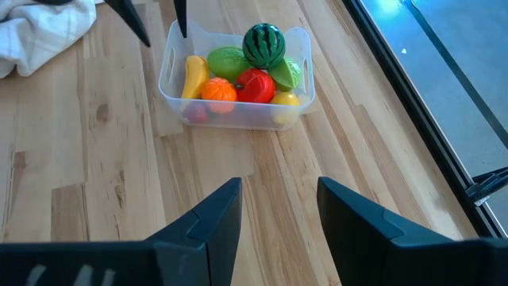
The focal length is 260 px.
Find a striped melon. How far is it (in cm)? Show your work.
Pixel: (263, 39)
Edges: (264, 23), (264, 68)
Size in the image = 68 − 23 = 45 px
True size ≈ 6.1 cm
Distance from the camera = focal length × true size / size in the image = 260 × 6.1 / 45 = 35.2 cm
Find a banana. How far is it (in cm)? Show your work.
Pixel: (196, 67)
Edges: (185, 76), (208, 79)
Size in the image = √((208 − 185)² + (79 − 76)²) = 23 px
True size ≈ 3.4 cm
Distance from the camera = focal length × true size / size in the image = 260 × 3.4 / 23 = 38.4 cm
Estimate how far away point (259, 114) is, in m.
0.343
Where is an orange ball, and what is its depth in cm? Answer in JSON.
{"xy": [217, 90], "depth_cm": 36.5}
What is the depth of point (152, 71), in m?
0.419
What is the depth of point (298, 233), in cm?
33.5
